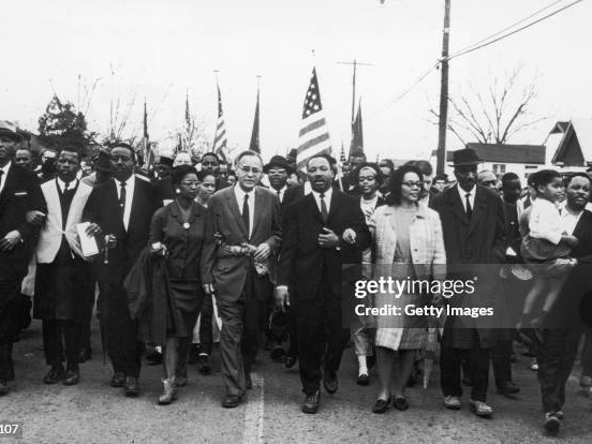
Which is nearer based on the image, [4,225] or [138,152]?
[4,225]

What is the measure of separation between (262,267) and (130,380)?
1540 millimetres

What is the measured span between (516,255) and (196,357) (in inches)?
144

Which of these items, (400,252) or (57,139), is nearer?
(400,252)

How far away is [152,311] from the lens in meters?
5.76

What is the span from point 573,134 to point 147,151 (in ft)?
109

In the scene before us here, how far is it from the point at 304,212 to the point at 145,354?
116 inches

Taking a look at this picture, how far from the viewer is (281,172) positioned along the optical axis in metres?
8.44

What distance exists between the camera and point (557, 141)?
73.0 metres

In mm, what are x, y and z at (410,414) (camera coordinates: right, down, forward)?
(961, 1621, 5590)

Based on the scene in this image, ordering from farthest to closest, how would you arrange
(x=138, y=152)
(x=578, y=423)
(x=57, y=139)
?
(x=57, y=139) → (x=138, y=152) → (x=578, y=423)

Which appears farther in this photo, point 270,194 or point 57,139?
point 57,139

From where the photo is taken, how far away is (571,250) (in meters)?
5.85

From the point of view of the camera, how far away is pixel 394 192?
19.1 ft

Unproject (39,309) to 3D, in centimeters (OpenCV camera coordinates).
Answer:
(-245, 83, 625)

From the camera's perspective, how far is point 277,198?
20.3 feet

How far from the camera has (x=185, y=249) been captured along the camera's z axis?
5884 millimetres

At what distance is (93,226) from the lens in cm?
595

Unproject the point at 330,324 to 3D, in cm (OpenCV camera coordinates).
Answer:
(30, 89, 577)

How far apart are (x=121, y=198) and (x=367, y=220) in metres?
2.58

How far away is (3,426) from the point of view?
4811mm

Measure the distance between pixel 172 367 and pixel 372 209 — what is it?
2.88 metres

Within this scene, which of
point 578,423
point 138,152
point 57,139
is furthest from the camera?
point 57,139
